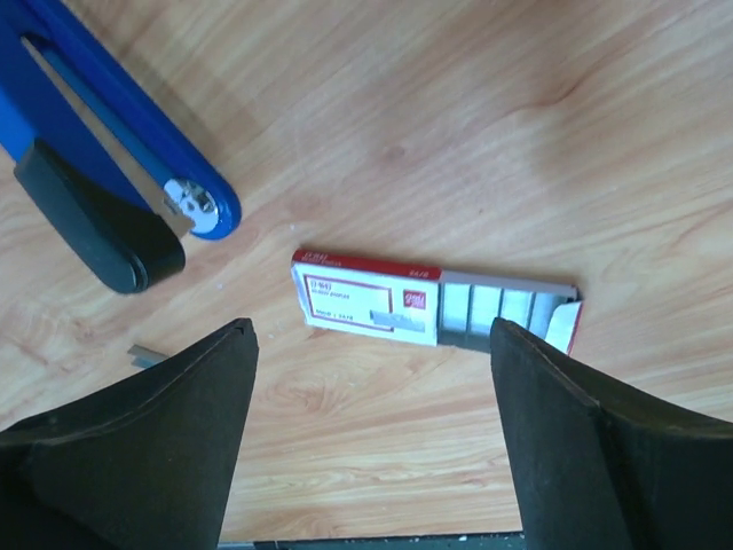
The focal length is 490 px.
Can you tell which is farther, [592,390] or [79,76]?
[79,76]

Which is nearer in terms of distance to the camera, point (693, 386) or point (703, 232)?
point (703, 232)

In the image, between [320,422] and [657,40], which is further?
[320,422]

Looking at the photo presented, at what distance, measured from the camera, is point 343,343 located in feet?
0.867

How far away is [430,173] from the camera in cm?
18.7

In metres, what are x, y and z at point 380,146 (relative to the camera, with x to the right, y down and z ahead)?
(0.006, -0.049, 0.186)

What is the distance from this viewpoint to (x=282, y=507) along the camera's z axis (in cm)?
42.8

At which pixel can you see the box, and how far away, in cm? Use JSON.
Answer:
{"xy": [368, 300], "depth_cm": 22.4}

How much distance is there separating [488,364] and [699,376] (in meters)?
0.089

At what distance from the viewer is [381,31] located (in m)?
0.160

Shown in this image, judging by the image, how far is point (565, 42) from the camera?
5.73 inches

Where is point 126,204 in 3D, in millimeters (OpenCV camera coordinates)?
(-90, -27, 185)

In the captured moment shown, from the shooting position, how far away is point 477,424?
27.2cm

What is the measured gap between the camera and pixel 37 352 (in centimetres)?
39.2

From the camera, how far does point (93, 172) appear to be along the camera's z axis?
182mm

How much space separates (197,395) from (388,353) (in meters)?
0.164

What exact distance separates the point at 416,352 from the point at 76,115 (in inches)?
7.07

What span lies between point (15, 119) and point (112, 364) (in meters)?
0.237
